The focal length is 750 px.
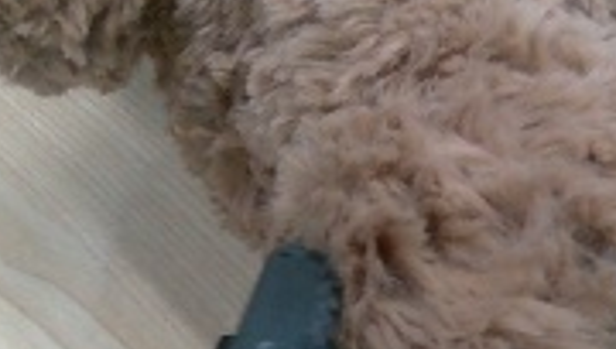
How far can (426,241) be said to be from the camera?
0.085 meters

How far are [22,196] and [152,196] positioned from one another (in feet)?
0.127

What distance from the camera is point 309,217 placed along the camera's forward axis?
9.3 cm

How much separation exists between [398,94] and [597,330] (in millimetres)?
39

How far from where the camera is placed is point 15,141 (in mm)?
252

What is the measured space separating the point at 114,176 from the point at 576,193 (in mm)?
179

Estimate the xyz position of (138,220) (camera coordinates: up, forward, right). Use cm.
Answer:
(-1.4, 22.6, -4.9)

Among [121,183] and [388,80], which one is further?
[121,183]

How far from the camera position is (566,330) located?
7.7 cm

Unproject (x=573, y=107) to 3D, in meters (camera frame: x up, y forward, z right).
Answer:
(0.008, 0.091, 0.033)

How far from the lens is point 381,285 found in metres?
0.083

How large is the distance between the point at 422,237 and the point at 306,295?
0.015 m

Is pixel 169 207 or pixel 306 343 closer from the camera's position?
pixel 306 343

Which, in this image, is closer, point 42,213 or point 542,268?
point 542,268

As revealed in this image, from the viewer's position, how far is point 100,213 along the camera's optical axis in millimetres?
228

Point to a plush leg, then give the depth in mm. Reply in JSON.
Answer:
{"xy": [477, 230], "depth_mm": 84}

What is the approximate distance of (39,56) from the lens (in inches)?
7.08

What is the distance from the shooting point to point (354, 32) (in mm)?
106
